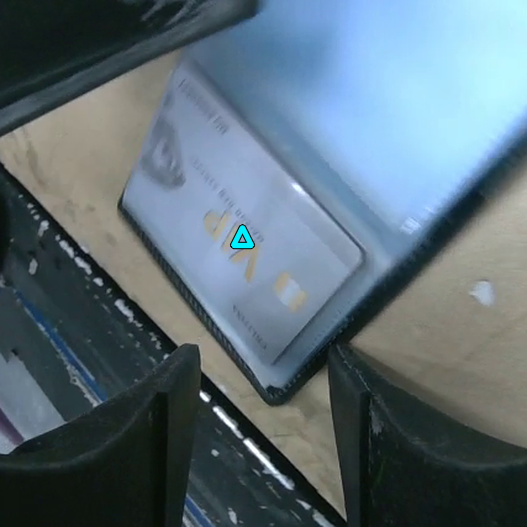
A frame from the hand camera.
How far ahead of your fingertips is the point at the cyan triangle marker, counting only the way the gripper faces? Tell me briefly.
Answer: Approx. 31 mm.
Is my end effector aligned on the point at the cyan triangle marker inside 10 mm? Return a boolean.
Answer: false
